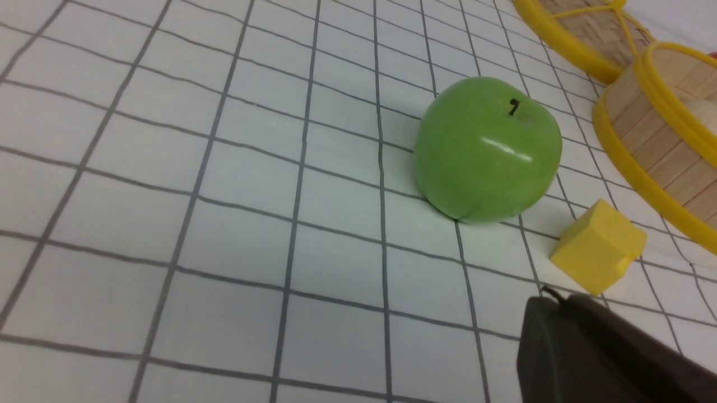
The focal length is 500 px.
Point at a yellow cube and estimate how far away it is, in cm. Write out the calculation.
Pixel: (601, 244)
Edge pixels: (573, 278), (624, 216)
Span in pixels = sqrt((624 - 573)**2 + (278 - 216)**2) = 80 px
Real span ~ 4.8 cm
Distance = focal length * real span / span in pixels = 500 * 4.8 / 80 = 30.0 cm
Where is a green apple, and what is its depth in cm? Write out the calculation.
Pixel: (489, 144)
Edge pixels: (447, 215), (522, 92)
Span in pixels = sqrt((522 - 447)**2 + (215 - 92)**2) = 144 px
Real span ~ 7.8 cm
Distance = focal length * real span / span in pixels = 500 * 7.8 / 144 = 27.1 cm
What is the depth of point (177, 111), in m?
0.259
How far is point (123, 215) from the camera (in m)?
0.209
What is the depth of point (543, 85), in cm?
46.6
